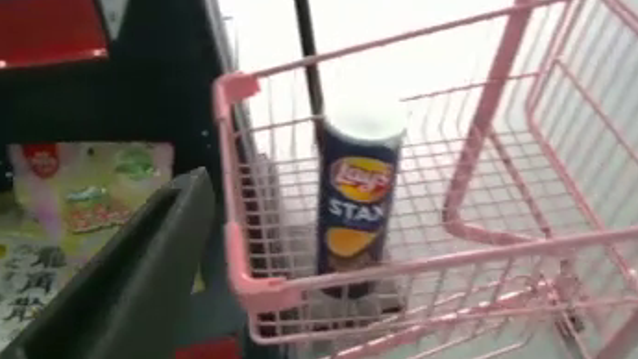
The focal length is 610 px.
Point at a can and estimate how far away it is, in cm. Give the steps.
Pixel: (363, 124)
Edges: (321, 186), (395, 187)
Size in the image = sqrt((395 - 321)^2 + (187 - 186)^2) = 74 px
True size: about 6.2 cm
Depth = focal length * true size / size in the image = 610 * 6.2 / 74 = 51.1 cm
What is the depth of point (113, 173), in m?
0.62
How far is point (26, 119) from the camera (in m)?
0.77
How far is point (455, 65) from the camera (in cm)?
212.3
